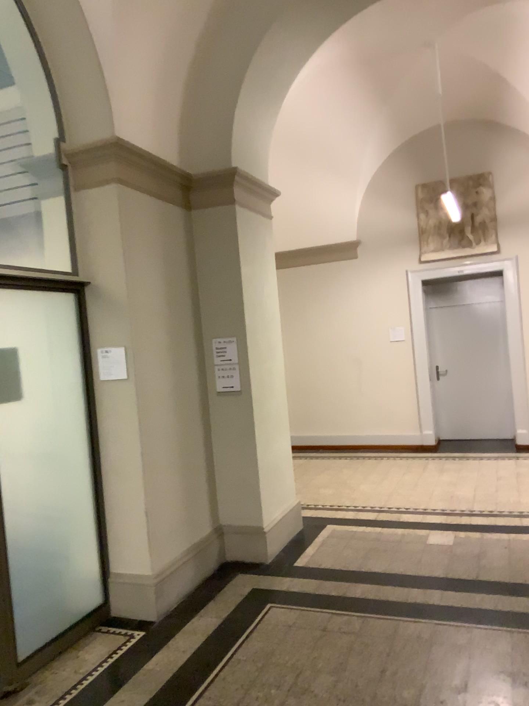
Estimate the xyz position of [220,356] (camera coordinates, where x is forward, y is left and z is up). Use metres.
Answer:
(4.47, 0.33, -0.08)

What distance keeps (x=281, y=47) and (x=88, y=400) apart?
10.1ft

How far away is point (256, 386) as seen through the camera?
469cm

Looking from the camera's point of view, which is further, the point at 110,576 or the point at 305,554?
the point at 305,554

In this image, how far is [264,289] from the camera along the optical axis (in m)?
4.95

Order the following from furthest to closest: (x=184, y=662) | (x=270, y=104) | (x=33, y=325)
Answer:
1. (x=270, y=104)
2. (x=33, y=325)
3. (x=184, y=662)

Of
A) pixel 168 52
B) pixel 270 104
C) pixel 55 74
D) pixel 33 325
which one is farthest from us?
pixel 270 104

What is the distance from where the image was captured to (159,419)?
3910 mm

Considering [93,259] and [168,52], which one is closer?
[93,259]

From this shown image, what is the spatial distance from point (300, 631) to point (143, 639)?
3.00 ft

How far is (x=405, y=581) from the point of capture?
3.83 m

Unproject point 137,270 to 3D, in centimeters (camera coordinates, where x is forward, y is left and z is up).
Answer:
(388, 84, 50)

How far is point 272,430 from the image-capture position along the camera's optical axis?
4863mm

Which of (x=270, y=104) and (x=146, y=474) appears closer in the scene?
(x=146, y=474)

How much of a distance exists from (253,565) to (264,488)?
0.59 m

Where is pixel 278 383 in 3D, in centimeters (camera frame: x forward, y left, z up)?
(498, -13, -33)

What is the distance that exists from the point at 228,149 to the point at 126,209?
109 centimetres

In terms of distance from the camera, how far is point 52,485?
3449mm

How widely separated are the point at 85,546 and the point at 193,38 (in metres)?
3.61

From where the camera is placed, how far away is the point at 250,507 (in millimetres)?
4551

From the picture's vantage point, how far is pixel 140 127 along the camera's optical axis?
13.1ft

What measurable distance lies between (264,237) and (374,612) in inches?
116

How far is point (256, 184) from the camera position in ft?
15.3
